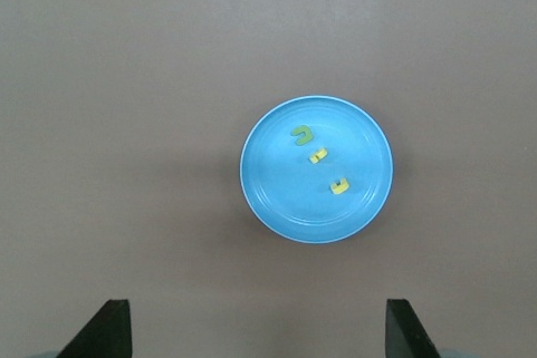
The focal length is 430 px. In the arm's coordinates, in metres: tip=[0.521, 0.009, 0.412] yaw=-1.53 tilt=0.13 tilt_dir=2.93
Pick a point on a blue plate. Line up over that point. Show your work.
Blue plate: at (285, 190)
Going straight down, the gripper lands at: (289, 125)
Gap right in the image ≈ -0.007 m
Gap up in the image ≈ -0.088 m
Image right, in the arm's axes = (cos(yaw), sin(yaw)) = (cos(-1.53), sin(-1.53)) = (0.041, -0.999)
Image up, in the arm's axes = (-sin(yaw), cos(yaw)) = (0.999, 0.041)
Move = gap right × image right + gap up × image up = -0.007 × (0.041, -0.999) + (-0.088) × (0.999, 0.041) = (-0.088, 0.003) m
New position = tip + move = (0.521, 0.009) + (-0.088, 0.003) = (0.433, 0.012) m
Length of the move = √((-0.088)² + 0.003²) = 0.088 m
Already lined up (within 0.02 m)? 0.088 ≥ 0.02, so no
